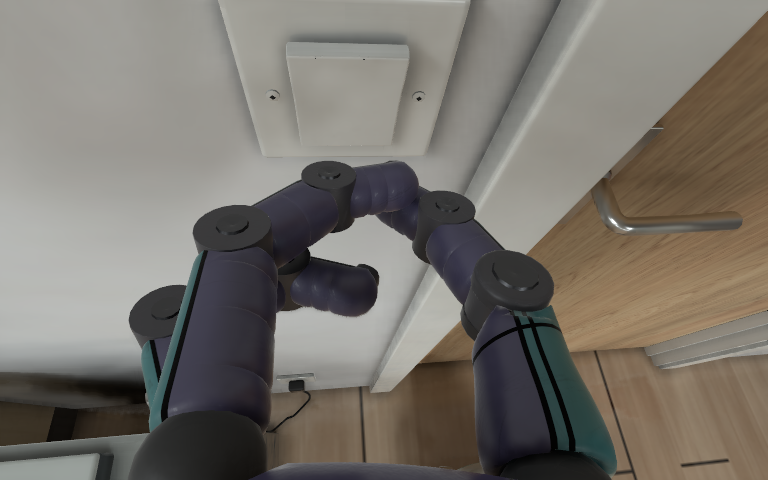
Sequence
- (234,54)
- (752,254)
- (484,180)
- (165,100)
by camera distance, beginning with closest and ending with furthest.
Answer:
1. (234,54)
2. (165,100)
3. (484,180)
4. (752,254)

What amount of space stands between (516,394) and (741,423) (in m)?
1.761

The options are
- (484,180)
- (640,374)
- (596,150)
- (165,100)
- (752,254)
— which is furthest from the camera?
(640,374)

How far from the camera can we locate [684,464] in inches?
47.04

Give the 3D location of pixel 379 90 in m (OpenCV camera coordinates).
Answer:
(-0.002, -0.060, 0.157)

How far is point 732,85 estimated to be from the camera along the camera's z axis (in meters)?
0.269

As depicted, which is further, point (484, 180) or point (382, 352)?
point (382, 352)

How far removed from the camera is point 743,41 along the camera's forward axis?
0.777ft

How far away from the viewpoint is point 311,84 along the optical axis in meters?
0.151

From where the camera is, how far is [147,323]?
0.064 m

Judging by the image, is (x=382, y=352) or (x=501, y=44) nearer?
(x=501, y=44)

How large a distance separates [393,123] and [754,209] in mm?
498

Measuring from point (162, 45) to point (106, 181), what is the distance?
108mm

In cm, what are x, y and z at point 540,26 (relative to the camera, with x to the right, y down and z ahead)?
(6.2, -8.5, 15.6)

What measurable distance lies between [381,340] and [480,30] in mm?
555

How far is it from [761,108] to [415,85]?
0.299 m

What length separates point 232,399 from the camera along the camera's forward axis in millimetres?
40

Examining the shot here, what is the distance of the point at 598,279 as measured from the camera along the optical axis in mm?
630

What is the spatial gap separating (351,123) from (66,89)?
119mm

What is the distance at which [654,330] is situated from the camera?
3.549ft

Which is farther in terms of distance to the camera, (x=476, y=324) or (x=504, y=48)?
(x=504, y=48)

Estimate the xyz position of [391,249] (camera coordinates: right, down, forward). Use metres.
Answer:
(0.006, 0.008, 0.332)

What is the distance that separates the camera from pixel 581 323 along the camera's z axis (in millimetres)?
919
